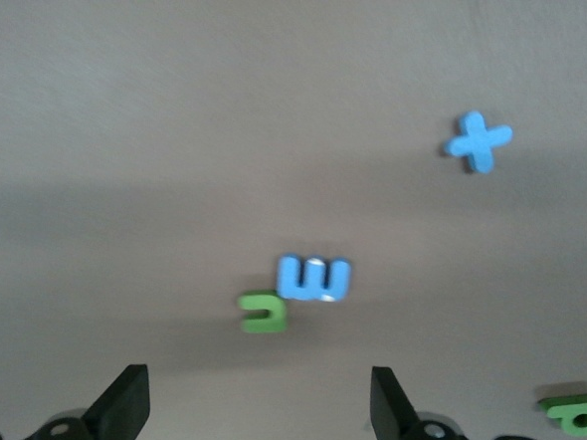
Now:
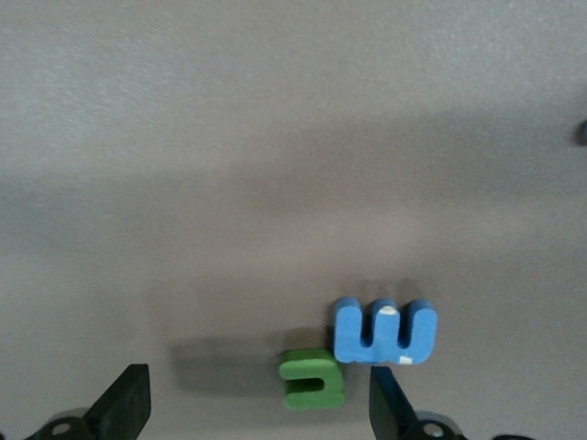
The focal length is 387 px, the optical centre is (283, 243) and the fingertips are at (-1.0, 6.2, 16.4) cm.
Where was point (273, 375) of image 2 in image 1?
[234, 307]
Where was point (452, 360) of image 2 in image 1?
[359, 300]
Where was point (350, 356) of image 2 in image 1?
[289, 294]
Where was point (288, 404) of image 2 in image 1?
[244, 328]
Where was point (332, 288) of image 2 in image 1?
[278, 245]
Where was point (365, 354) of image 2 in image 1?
[300, 293]
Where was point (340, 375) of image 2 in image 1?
[283, 308]
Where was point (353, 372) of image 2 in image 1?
[291, 305]
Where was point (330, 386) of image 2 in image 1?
[275, 315]
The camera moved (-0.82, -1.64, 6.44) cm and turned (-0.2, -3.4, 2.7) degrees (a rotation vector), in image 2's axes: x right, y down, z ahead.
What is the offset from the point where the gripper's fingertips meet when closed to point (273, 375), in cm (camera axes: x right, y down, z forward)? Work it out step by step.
In image 1: (234, 307)
Lens distortion: small
With the camera's turn undone = (234, 307) rotated by (0.2, 3.4, -2.7) degrees = (260, 307)
Disparity in y = 307 − 375 = -68 px
Pixels from centre = 307 − 243 = 64 px
Depth = (focal length × move down − pixels from centre × move ahead) / disparity = (387 × (-1.64) − 64 × 6.44) / (-68) = (-634.68 − 412.16) / (-68) = -1046.84 / (-68) = 15.4 cm
Right of the camera = (x − centre x) × depth / focal length = (273 − 283) × 15.4 / 387 = -0.4 cm
Down from the camera = (y − centre y) × depth / focal length = (375 − 243) × 15.4 / 387 = 5.3 cm
Offset = (right, down, depth) − fingertips = (-0.4, 5.3, 15.4) − (-1.0, 6.2, 16.4) = (0.6, -0.9, -1.0) cm
Between the fingers? maybe
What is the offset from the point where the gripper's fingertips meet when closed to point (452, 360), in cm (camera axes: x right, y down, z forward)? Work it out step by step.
In image 1: (359, 300)
Lens distortion: small
With the camera's turn undone = (359, 300) rotated by (0.2, 3.4, -2.7) degrees = (386, 295)
Disparity in x = 386 − 452 = -66 px
Pixels from centre = 386 − 283 = 103 px
Depth = (focal length × move right − pixels from centre × move ahead) / disparity = (387 × (-0.82) − 103 × 6.44) / (-66) = (-317.34 − 663.32) / (-66) = -980.66 / (-66) = 14.9 cm
Right of the camera = (x − centre x) × depth / focal length = (452 − 283) × 14.9 / 387 = 6.5 cm
Down from the camera = (y − centre y) × depth / focal length = (360 − 243) × 14.9 / 387 = 4.5 cm
Offset = (right, down, depth) − fingertips = (6.5, 4.5, 14.9) − (-1.0, 6.2, 16.4) = (7.5, -1.7, -1.5) cm
Between the fingers? no
